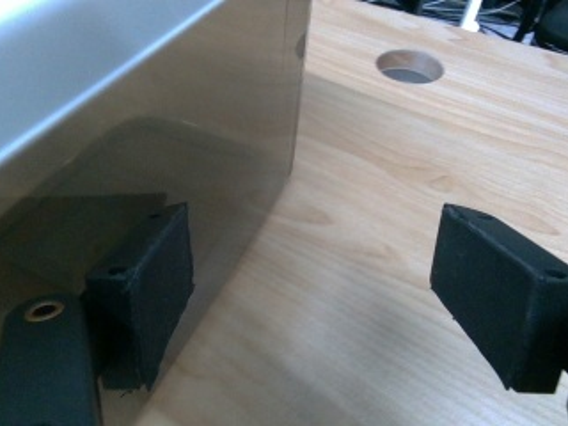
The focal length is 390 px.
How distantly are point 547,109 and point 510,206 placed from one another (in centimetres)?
10.3

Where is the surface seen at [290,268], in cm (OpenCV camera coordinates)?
(0.3, 2.6, 17.7)

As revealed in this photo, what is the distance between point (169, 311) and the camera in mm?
82

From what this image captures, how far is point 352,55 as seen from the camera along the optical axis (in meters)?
0.301

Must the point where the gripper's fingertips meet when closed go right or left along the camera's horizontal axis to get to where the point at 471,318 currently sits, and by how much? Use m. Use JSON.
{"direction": "right", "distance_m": 0.036}

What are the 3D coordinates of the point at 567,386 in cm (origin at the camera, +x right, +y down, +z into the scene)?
(10.3, 6.3, 14.2)

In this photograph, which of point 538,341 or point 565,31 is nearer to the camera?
point 538,341

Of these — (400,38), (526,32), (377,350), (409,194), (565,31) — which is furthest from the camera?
(526,32)

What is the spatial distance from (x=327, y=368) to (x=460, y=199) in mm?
116

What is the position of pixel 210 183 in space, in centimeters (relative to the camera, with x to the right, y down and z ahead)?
(-2.6, -1.0, 13.7)

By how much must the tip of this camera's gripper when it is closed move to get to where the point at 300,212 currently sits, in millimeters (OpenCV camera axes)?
(2, -7, 86)

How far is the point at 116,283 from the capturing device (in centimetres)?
6.5

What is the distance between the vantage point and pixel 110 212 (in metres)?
0.084

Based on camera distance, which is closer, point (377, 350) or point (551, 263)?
point (551, 263)

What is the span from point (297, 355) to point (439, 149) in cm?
15.0

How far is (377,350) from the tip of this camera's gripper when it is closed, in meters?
0.070

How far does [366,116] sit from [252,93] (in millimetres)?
122

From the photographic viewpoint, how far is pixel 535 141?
23.7 centimetres

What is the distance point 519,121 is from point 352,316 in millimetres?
181

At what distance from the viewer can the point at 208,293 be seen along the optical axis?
16.8 centimetres

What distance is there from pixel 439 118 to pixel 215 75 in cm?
18.7

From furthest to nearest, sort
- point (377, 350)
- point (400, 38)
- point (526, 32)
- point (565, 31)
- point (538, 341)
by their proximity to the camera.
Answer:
point (526, 32) > point (565, 31) > point (400, 38) > point (377, 350) > point (538, 341)

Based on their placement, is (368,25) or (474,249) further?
(368,25)

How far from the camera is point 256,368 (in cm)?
14.8

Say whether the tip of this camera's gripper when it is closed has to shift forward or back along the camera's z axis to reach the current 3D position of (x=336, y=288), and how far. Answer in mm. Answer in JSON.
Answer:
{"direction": "forward", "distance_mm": 58}

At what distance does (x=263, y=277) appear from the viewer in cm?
17.4

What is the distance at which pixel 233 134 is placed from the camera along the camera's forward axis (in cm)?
14.3
